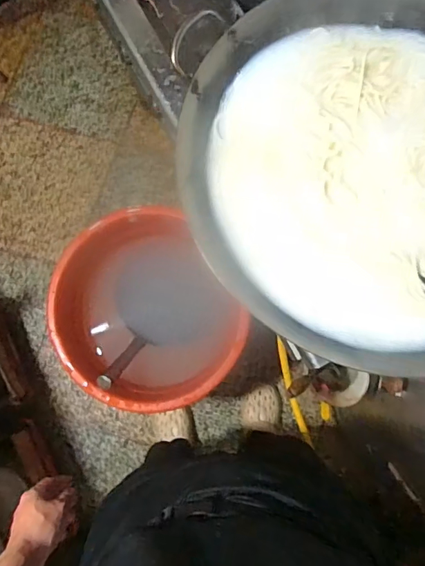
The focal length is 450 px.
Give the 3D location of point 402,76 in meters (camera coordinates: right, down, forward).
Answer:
(0.268, -0.293, 0.634)

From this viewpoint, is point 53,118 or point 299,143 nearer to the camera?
point 299,143

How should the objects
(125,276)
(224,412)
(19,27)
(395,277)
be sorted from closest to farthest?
(395,277)
(125,276)
(224,412)
(19,27)

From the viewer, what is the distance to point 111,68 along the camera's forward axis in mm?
1579

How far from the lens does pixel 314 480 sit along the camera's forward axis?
0.97 m

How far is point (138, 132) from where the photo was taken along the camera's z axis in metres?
1.51

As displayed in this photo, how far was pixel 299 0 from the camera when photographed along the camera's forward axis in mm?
610

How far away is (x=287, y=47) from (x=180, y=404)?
2.366 ft

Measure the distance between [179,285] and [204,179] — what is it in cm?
66.5

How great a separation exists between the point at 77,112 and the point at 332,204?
1232 millimetres

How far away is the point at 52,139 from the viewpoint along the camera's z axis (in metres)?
1.52

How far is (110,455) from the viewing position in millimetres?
1401

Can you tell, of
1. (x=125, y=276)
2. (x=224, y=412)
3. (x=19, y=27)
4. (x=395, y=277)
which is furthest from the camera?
(x=19, y=27)

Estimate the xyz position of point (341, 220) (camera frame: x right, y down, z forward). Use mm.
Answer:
(170, -84, 600)

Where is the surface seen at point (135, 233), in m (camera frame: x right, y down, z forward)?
(-0.198, -0.129, 1.149)

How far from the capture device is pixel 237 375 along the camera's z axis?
4.678 feet

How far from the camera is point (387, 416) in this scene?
91.1 cm

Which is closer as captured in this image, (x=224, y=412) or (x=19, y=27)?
(x=224, y=412)

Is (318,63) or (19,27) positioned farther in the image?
(19,27)

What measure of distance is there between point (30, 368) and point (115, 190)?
636 mm

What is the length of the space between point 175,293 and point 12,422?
0.59 m

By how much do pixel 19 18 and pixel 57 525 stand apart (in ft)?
5.55

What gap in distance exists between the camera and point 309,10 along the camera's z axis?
0.62m
